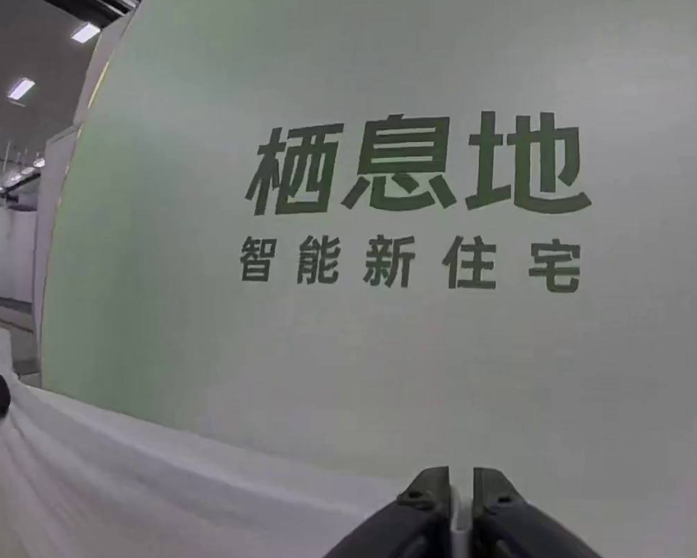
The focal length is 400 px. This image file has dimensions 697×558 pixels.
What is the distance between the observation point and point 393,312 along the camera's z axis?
0.31 m

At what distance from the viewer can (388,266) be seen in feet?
1.04

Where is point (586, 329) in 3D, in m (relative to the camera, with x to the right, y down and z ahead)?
(0.170, 0.037, 0.249)

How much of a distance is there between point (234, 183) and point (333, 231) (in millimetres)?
132

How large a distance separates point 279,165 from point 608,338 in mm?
327

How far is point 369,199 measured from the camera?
334 mm

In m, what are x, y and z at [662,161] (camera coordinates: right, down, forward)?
(0.245, -0.103, 0.241)

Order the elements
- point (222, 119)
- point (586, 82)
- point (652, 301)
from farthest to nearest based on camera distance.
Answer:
point (222, 119) > point (586, 82) > point (652, 301)

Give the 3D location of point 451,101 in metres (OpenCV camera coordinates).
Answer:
(0.082, -0.158, 0.322)

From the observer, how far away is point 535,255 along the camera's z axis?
0.895 feet

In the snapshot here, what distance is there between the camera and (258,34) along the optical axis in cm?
43.7

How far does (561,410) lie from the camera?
24.6 cm

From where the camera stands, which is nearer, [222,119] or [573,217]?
[573,217]

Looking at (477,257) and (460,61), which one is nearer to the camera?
(477,257)

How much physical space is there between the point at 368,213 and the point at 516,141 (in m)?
0.14

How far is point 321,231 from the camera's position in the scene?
1.138 feet

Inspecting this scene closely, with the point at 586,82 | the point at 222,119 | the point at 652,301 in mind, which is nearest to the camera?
the point at 652,301

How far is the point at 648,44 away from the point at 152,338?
0.58m

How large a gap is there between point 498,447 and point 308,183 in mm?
276

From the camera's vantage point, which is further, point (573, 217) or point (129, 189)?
point (129, 189)

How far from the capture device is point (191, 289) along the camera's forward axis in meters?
0.40

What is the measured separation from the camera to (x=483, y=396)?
0.27 meters

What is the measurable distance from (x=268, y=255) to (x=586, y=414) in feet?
0.97
